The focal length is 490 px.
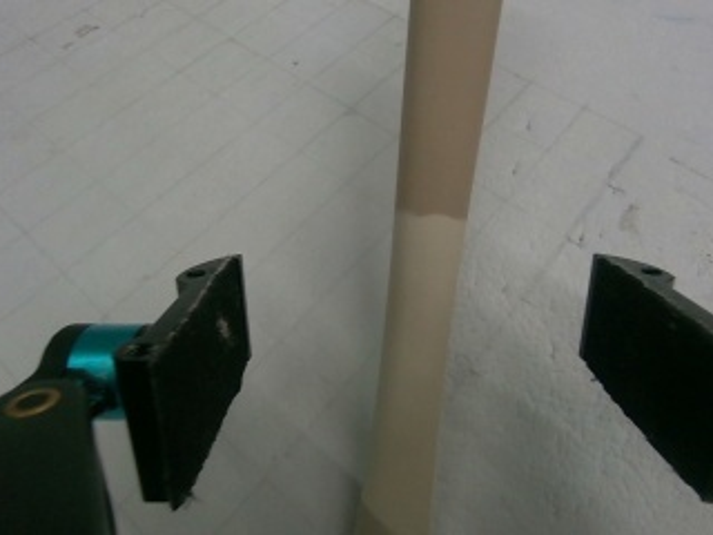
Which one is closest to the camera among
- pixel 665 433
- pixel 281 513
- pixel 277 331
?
pixel 665 433

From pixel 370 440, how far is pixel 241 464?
0.029m

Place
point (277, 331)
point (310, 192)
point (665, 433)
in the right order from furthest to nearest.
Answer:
1. point (310, 192)
2. point (277, 331)
3. point (665, 433)

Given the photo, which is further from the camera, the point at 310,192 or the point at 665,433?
the point at 310,192

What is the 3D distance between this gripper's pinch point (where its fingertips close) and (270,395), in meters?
0.039

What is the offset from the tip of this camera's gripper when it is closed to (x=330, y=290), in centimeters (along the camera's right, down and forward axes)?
(-1.7, 0.0, 1.4)

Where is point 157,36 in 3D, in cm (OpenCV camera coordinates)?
(-7.4, -8.6, 18.0)

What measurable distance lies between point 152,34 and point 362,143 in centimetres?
9.6

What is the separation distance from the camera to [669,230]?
131 mm

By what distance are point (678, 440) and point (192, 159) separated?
13.9cm

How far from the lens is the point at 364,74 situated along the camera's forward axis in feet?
0.544

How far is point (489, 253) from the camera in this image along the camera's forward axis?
13.0 cm

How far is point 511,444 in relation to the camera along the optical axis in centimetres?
10.6

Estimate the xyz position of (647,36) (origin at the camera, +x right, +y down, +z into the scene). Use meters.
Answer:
(0.105, -0.083, 0.171)

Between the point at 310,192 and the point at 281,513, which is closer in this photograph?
the point at 281,513

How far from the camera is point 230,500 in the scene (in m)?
0.102

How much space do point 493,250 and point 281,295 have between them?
0.058 meters

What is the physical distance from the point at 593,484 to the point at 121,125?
16.6 cm

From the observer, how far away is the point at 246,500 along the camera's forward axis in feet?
0.336

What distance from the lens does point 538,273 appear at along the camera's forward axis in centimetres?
12.6

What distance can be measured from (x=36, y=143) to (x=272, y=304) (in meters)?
0.099

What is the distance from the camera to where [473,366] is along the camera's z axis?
115 millimetres

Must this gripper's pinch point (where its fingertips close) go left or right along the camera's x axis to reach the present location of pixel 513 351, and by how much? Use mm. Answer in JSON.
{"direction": "right", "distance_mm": 27}

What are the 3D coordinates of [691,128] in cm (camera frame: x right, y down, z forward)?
(10.6, -4.4, 14.9)

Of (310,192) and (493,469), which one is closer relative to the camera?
(493,469)

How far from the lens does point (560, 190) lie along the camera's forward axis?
139 mm

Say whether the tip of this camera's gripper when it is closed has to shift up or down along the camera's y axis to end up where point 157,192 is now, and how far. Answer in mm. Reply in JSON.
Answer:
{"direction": "up", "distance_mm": 28}
